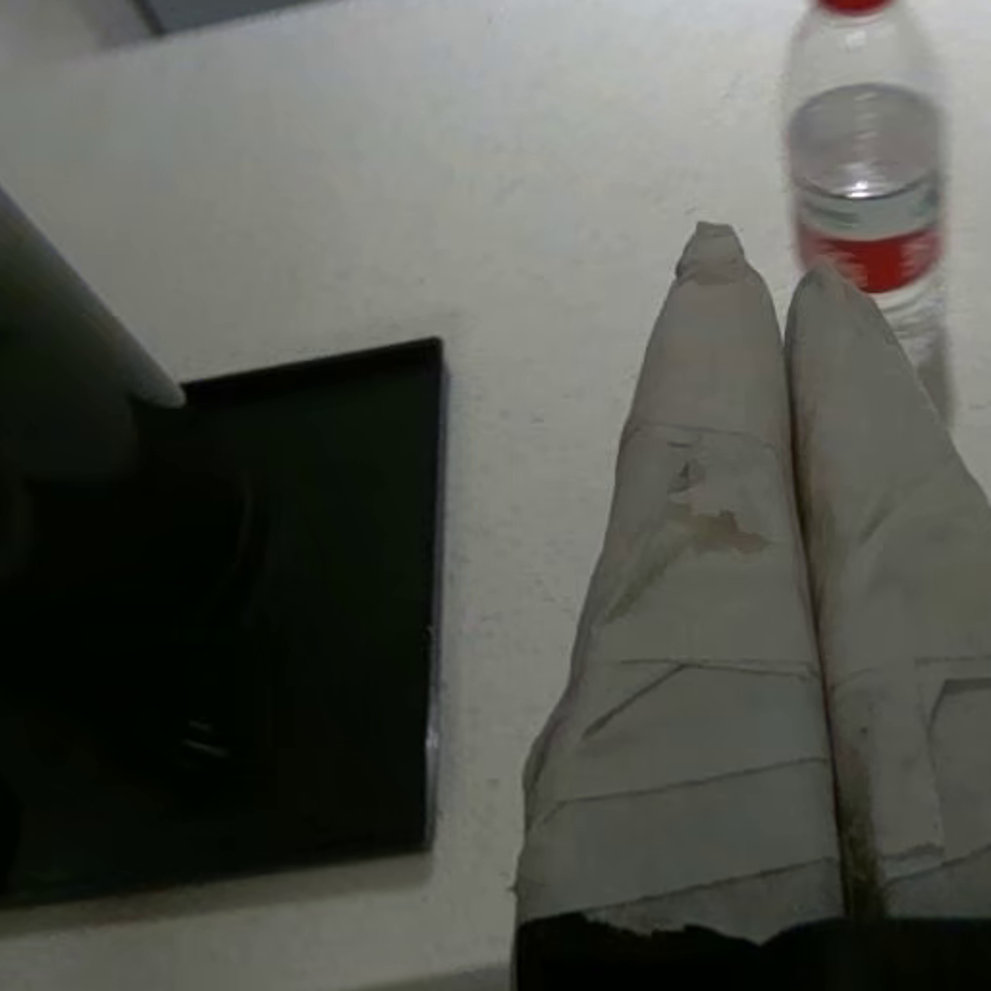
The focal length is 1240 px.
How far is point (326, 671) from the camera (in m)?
0.501
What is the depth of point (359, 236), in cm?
64.7
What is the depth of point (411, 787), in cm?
46.6
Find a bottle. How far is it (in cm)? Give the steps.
Pixel: (866, 122)
Endpoints: (785, 141), (941, 141)
Span in the image = 941 - 785 = 156 px
Real span ≈ 5.6 cm
Depth = focal length · real span / span in the image = 1240 · 5.6 / 156 = 44.5 cm
